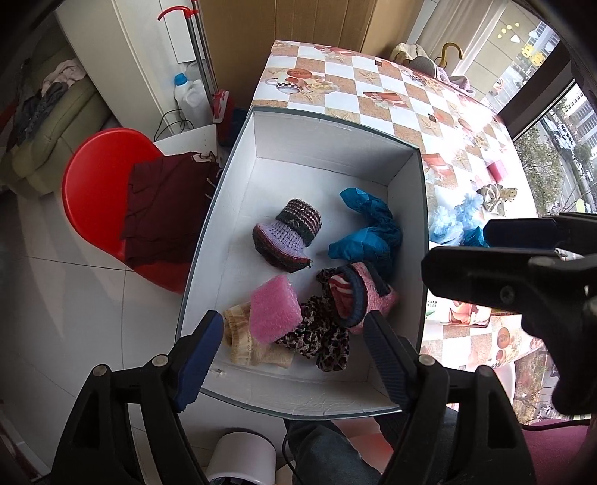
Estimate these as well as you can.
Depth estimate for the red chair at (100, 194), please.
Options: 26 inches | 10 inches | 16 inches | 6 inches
16 inches

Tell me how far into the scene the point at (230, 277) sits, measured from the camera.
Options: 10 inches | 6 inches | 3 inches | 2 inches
10 inches

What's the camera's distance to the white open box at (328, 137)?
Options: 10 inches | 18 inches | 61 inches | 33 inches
10 inches

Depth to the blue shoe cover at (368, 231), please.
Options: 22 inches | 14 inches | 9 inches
9 inches

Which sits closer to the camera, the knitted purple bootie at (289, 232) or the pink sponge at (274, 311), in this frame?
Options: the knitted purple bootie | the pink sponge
the pink sponge

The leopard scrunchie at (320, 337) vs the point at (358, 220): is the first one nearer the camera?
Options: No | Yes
Yes

